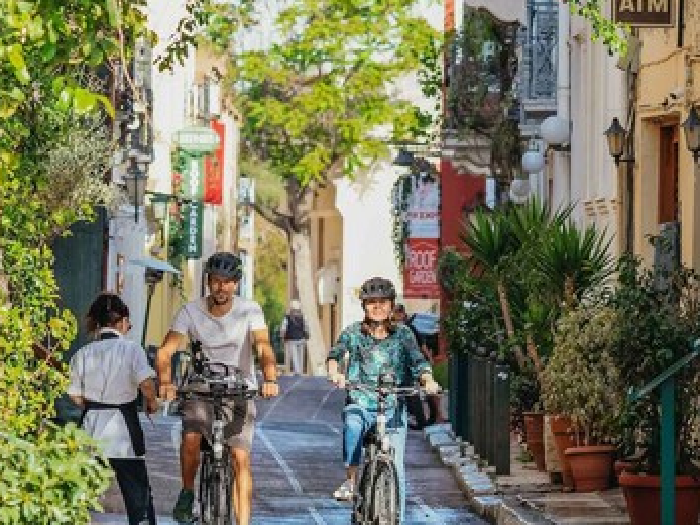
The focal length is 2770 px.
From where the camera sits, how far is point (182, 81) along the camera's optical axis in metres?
68.7

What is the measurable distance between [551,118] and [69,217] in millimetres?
20221

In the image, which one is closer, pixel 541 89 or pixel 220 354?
pixel 220 354

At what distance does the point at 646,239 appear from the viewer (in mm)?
26531

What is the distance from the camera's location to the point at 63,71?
45.8ft

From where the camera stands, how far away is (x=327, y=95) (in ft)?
220

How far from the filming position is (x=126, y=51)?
1411 cm

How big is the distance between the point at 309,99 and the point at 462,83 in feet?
67.4

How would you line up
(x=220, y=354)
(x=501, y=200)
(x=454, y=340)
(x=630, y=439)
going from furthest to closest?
(x=501, y=200), (x=454, y=340), (x=630, y=439), (x=220, y=354)

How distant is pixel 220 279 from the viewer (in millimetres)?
17123

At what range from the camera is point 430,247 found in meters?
58.3

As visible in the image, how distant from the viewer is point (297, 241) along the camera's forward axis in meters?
71.6

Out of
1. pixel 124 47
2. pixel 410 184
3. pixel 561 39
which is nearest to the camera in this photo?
pixel 124 47

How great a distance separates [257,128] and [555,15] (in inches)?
1161

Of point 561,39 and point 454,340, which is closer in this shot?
point 454,340

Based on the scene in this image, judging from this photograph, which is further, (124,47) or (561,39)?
(561,39)

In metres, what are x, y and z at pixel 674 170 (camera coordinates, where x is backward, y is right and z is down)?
(-26.26, 3.08, -0.87)

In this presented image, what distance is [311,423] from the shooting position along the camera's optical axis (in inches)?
1541

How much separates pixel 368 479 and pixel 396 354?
936 millimetres

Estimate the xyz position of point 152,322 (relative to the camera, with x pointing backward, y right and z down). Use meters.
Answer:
(-63.83, -4.56, 1.37)

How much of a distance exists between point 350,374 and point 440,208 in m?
40.4

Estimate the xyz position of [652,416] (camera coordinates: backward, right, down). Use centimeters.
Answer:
(-2144, 234, 119)

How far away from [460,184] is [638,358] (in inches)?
1439
